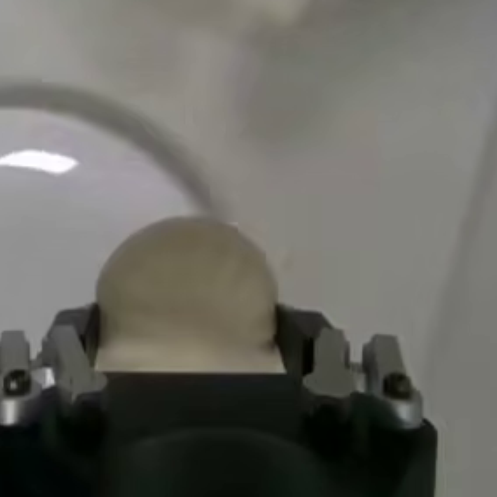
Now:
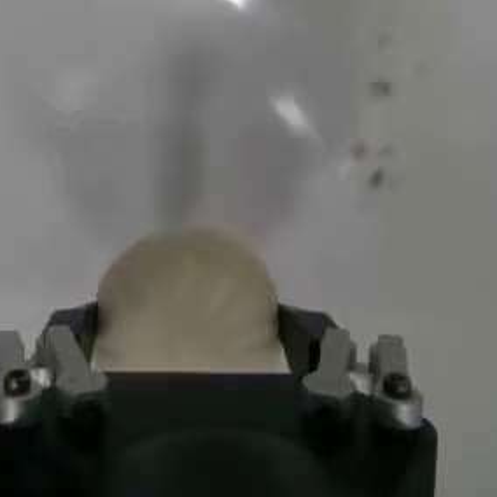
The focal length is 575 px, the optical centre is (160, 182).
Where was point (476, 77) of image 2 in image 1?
[334, 316]
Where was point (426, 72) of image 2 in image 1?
[298, 303]
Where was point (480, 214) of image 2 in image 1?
hidden
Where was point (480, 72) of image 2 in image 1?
[337, 312]
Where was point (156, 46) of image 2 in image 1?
[102, 236]
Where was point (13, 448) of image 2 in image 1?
on the gripper
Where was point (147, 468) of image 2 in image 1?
on the gripper
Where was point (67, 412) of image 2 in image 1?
on the gripper
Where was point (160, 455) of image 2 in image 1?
on the gripper
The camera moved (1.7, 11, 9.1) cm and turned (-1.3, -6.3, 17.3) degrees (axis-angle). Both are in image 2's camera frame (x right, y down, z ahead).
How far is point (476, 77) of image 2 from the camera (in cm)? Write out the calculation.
Same point in image 1: (334, 316)
Lens distortion: small
Without the rotation = (334, 316) rotated by (1.3, 6.3, -17.3) degrees = (436, 238)
Parallax in y = 238 - 77 = 161 px
Pixels from centre = 238 - 182 = 56 px
Depth = (focal length * move down - pixels from centre * move ahead) / parallax = (575 * 11 - 56 * 9.1) / 161 = (6325 - 509.6) / 161 = 5815.4 / 161 = 36.1 cm
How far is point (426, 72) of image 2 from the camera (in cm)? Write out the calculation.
Same point in image 1: (298, 303)
Lens distortion: small
Without the rotation = (298, 303) rotated by (1.3, 6.3, -17.3) degrees = (395, 236)
Parallax in y = 236 - 72 = 164 px
Pixels from centre = 236 - 182 = 54 px
Depth = (focal length * move down - pixels from centre * move ahead) / parallax = (575 * 11 - 54 * 9.1) / 164 = (6325 - 491.4) / 164 = 5833.6 / 164 = 35.6 cm
